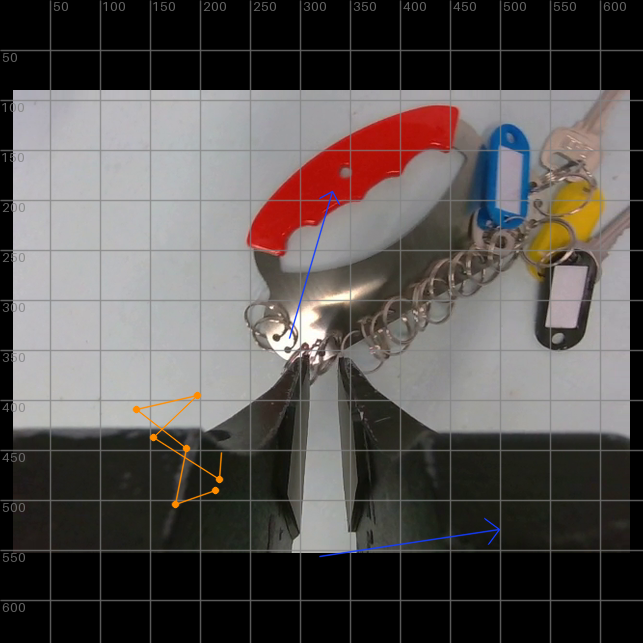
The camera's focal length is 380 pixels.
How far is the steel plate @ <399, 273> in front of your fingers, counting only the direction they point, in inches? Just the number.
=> 2.3
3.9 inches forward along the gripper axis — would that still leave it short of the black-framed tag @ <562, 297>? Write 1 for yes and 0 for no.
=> 0
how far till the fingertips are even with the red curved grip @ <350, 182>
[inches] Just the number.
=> 3.5
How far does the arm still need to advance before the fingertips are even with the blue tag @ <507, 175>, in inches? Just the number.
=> 3.2
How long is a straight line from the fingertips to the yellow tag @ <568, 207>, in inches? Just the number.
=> 5.6
